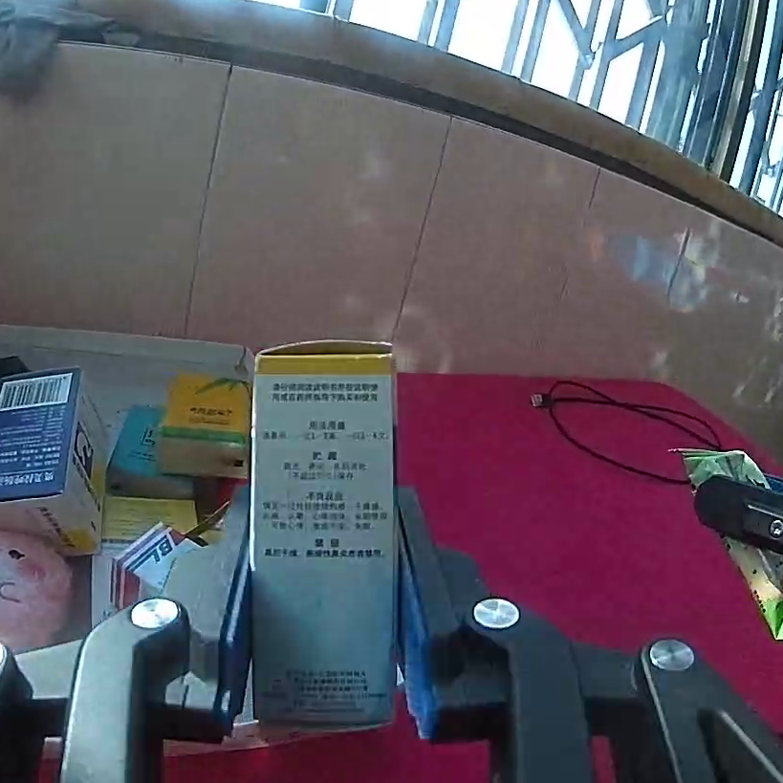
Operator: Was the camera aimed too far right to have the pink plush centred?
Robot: Yes.
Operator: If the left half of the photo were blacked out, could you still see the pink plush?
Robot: No.
